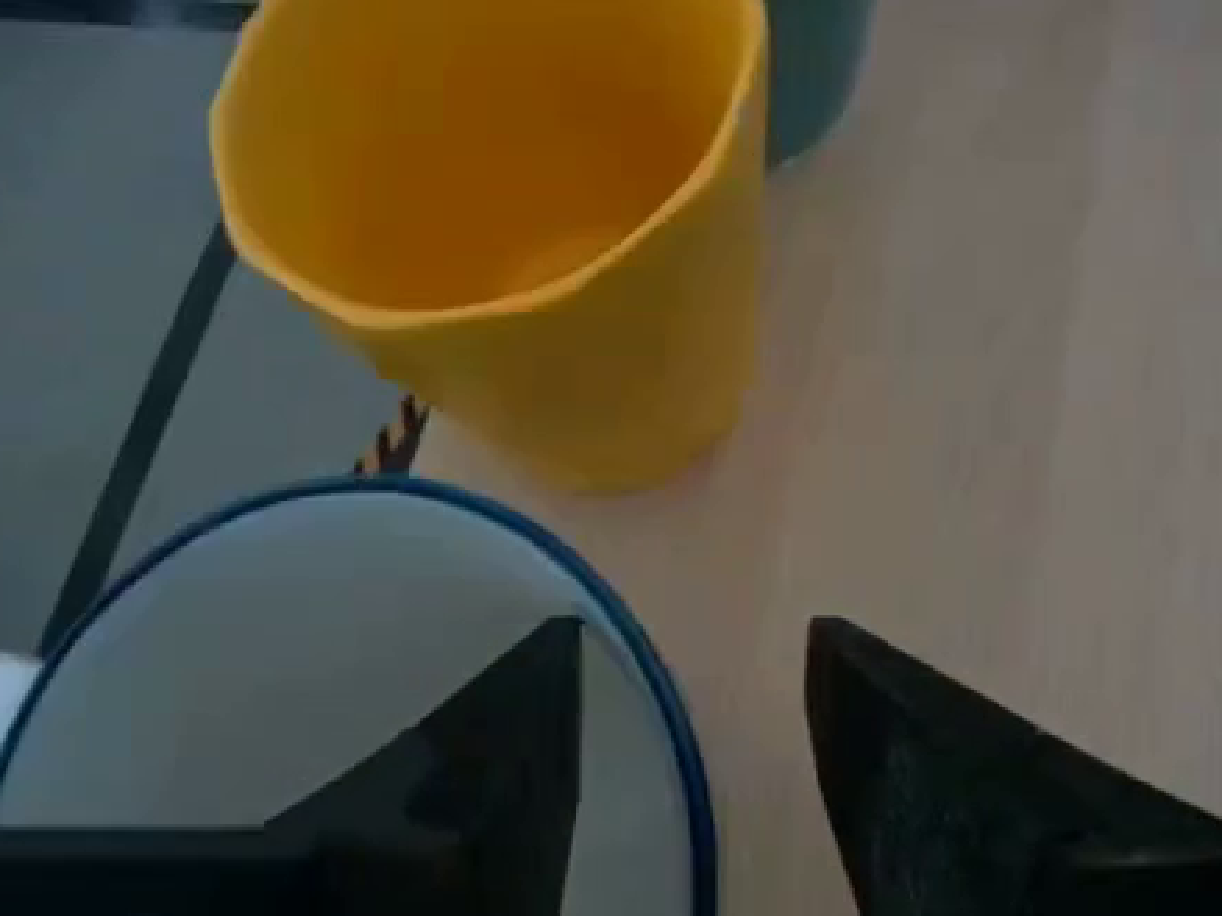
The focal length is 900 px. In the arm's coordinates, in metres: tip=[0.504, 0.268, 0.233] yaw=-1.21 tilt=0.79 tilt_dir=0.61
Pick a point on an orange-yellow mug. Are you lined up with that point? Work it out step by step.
Orange-yellow mug: pixel (488, 154)
Where the gripper would land if lowered vertically: (778, 762)
Error right in the picture: about -0.045 m
Error up in the picture: about 0.115 m
Picture right, in the arm's axes = (cos(yaw), sin(yaw)) = (cos(-1.21), sin(-1.21)) = (0.353, -0.936)
Picture up, in the arm's axes = (-sin(yaw), cos(yaw)) = (0.936, 0.353)
Move = error right * picture right + error up * picture up = -0.045 * (0.353, -0.936) + 0.115 * (0.936, 0.353) = (0.092, 0.083) m
Target = tip + move = (0.504, 0.268) + (0.092, 0.083) = (0.596, 0.351) m
Length of the move = sqrt(0.092^2 + 0.083^2) = 0.124 m
Lined up (within 0.02 m)? 0.124 >= 0.02, so no
